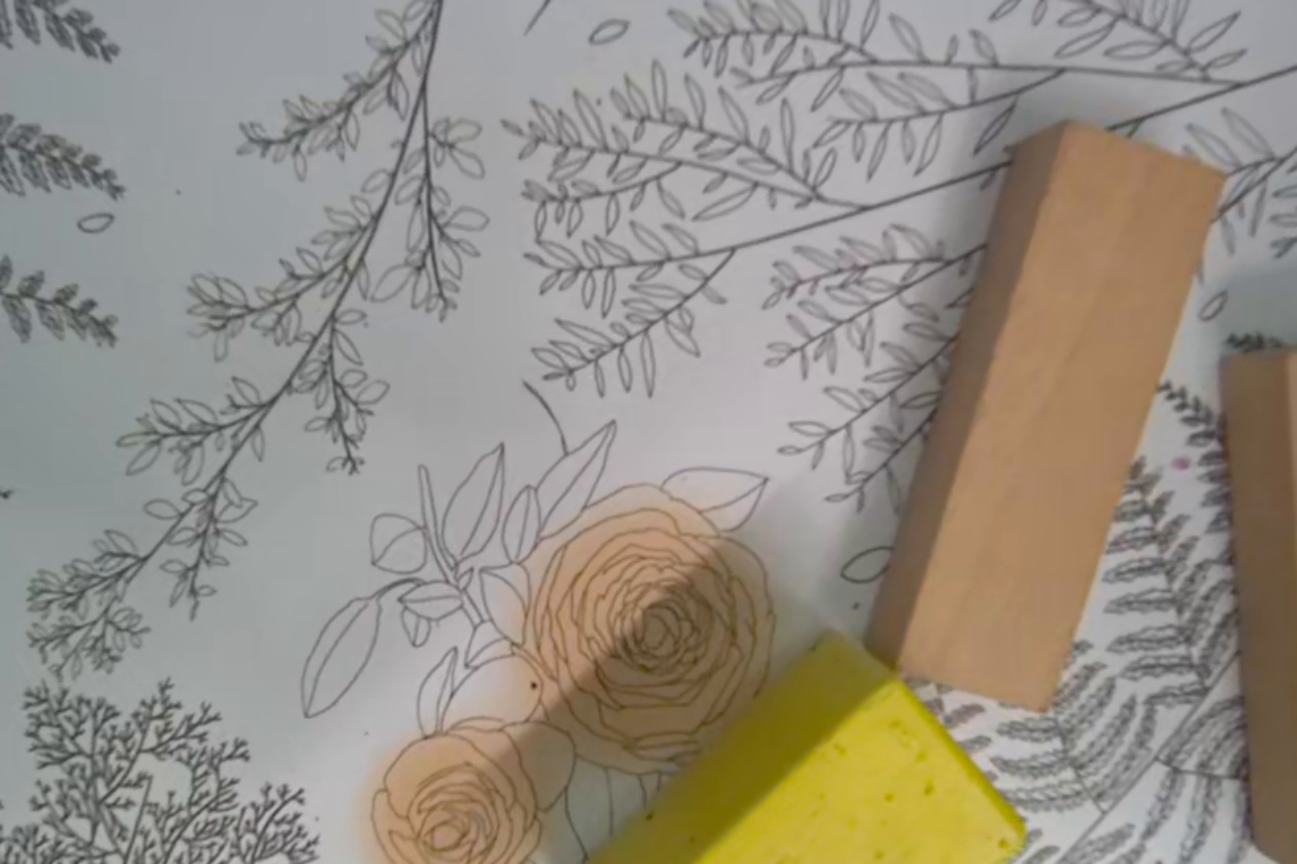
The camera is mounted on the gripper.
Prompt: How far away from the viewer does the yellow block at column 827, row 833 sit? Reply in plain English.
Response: Close to 5.6 inches.

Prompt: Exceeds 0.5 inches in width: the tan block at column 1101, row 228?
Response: yes

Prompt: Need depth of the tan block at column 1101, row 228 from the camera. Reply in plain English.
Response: Depth: 5.8 inches.

